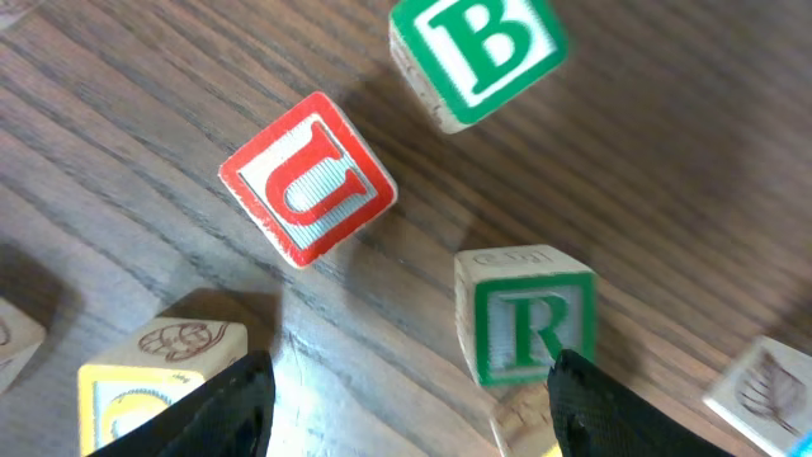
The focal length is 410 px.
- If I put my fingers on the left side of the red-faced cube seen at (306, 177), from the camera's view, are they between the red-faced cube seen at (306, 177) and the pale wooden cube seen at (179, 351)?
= yes
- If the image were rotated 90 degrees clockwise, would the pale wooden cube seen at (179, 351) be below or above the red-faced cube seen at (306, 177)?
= above
